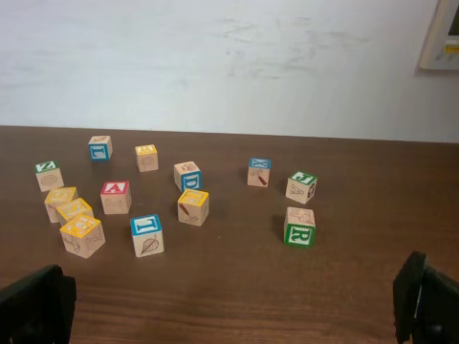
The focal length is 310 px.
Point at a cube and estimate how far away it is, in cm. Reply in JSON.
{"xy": [81, 232], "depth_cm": 31.8}
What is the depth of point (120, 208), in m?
0.392
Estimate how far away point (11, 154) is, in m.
0.530
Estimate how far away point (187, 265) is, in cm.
32.3
